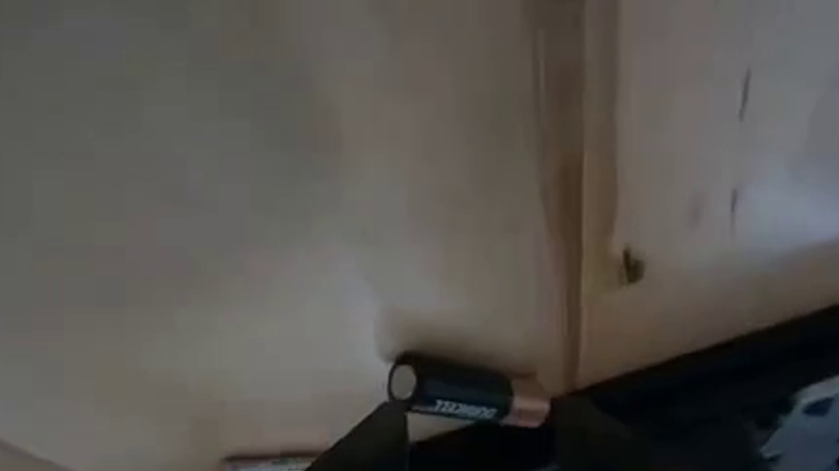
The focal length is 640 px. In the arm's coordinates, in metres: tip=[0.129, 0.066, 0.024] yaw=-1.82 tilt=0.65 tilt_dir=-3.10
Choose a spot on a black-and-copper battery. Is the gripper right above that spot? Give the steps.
Black-and-copper battery: at (445, 388)
Spot straight below the gripper: (426, 270)
Gap right in the image ≈ 0.004 m
Gap up in the image ≈ -0.039 m
Image right, in the arm's axes = (cos(yaw), sin(yaw)) = (cos(-1.82), sin(-1.82)) = (-0.247, -0.969)
Image up, in the arm's axes = (-sin(yaw), cos(yaw)) = (0.969, -0.247)
Move = gap right × image right + gap up × image up = 0.004 × (-0.247, -0.969) + (-0.039) × (0.969, -0.247) = (-0.039, 0.006) m
Target = tip + move = (0.129, 0.066) + (-0.039, 0.006) = (0.090, 0.072) m
Length of the move = √((-0.039)² + 0.006²) = 0.039 m
Lined up (within 0.02 m)? 0.039 ≥ 0.02, so no
